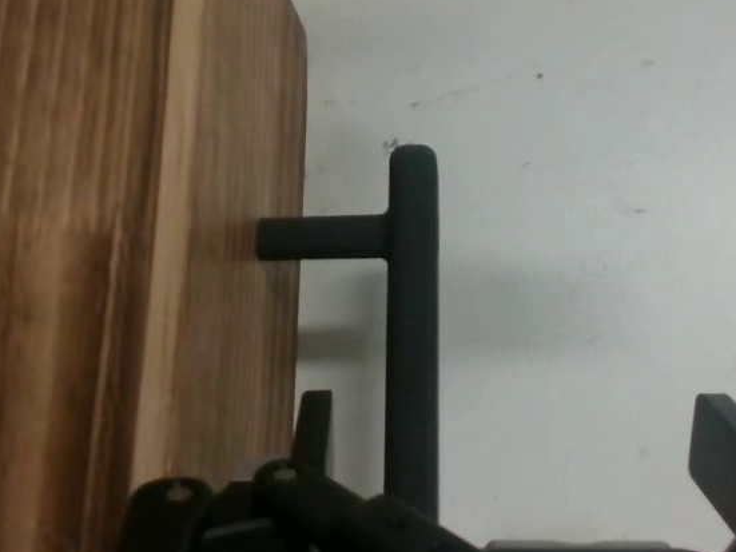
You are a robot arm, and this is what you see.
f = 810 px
Input: So which is further, the bar at 412,340 or the point at 564,64?
Output: The point at 564,64
Input: So which is further, the point at 688,513 or the point at 144,276?
Output: The point at 688,513
Input: So which is further, the point at 521,464 or the point at 214,437?
Output: The point at 521,464
Input: Depth of the point at 537,539 from the viewer?
Output: Approx. 27.2 centimetres
Input: Are the camera and the point at 605,136 separated by more than 20 centimetres?
Output: Yep
Input: How far do you reckon the point at 688,513 is from the bar at 412,340?
Output: Approx. 11.8 centimetres
Input: So how far is the point at 537,539 from the point at 521,464?
Output: Approx. 2.5 centimetres
